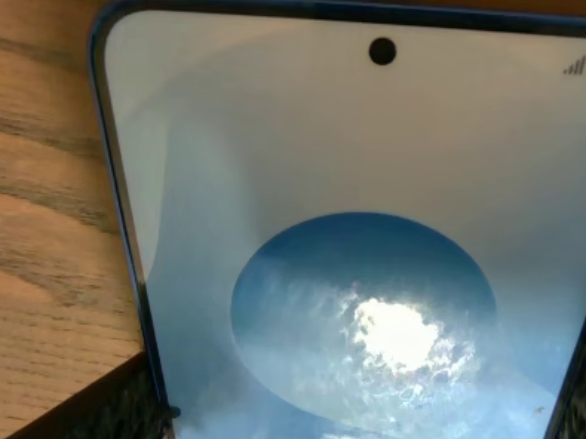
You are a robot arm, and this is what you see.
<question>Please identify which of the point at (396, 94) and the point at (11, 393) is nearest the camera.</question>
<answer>point at (396, 94)</answer>
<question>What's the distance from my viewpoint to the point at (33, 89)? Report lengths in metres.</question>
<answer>0.078</answer>
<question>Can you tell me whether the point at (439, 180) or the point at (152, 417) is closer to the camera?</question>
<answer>point at (439, 180)</answer>
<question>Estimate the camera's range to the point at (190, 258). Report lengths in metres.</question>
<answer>0.080</answer>
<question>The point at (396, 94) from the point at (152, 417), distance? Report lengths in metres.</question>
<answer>0.071</answer>
